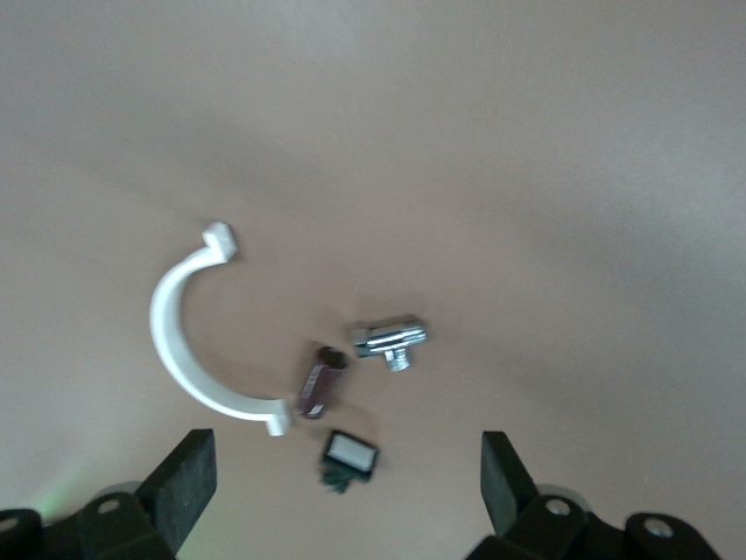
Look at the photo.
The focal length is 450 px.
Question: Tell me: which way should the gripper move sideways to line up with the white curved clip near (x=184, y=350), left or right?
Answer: left

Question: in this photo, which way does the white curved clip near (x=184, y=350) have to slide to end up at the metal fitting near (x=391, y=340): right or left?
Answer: right

